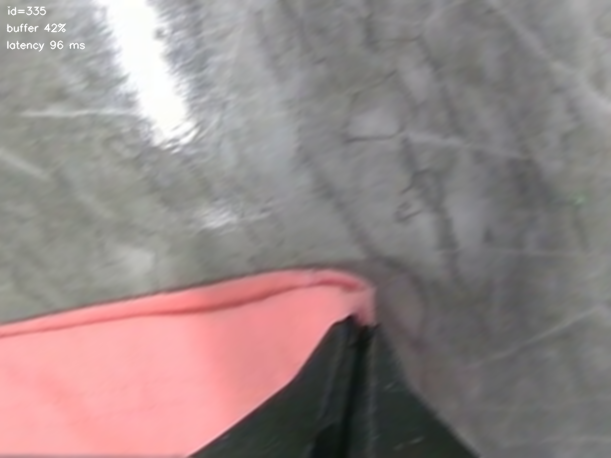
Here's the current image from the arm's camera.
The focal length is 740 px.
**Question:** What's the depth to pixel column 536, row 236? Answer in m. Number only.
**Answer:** 0.162

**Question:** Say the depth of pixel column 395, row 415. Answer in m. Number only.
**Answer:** 0.094

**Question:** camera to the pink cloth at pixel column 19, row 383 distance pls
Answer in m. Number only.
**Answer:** 0.191

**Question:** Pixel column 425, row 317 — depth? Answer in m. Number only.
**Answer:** 0.172

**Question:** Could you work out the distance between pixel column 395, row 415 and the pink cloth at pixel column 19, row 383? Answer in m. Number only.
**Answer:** 0.128

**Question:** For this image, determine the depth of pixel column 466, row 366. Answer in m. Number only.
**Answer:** 0.174

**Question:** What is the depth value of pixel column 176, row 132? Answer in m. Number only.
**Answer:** 0.167

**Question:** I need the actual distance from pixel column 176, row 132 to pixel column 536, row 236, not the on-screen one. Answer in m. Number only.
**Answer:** 0.083

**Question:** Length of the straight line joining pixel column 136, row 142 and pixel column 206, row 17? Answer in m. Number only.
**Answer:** 0.032

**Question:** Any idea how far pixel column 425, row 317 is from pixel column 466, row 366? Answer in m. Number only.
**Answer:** 0.016

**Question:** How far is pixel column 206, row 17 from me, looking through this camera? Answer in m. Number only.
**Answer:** 0.159

